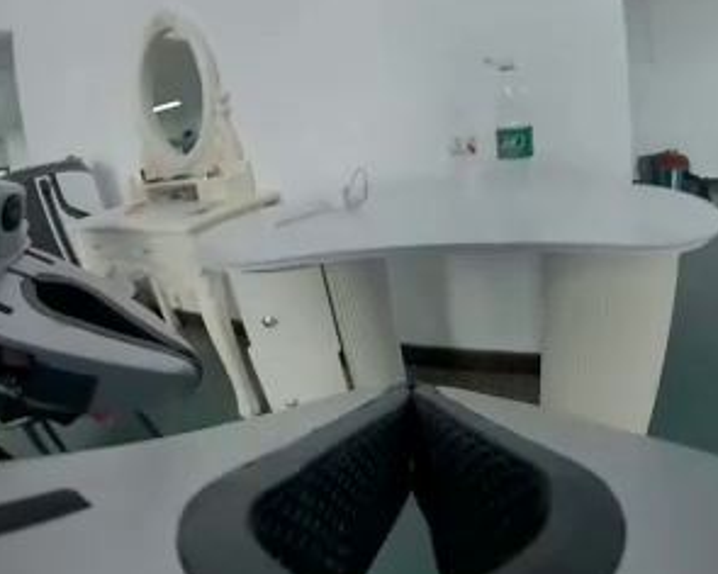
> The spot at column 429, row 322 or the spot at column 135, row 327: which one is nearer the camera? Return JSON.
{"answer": "spot at column 135, row 327"}
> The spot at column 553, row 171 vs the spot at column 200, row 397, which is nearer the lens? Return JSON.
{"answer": "spot at column 553, row 171"}
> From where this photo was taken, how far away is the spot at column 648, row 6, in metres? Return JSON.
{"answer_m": 2.00}
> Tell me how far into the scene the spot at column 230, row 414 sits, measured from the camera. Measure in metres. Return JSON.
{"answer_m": 1.48}
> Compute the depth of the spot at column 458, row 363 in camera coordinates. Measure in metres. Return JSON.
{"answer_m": 1.39}
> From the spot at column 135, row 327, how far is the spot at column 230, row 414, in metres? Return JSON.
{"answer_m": 1.46}
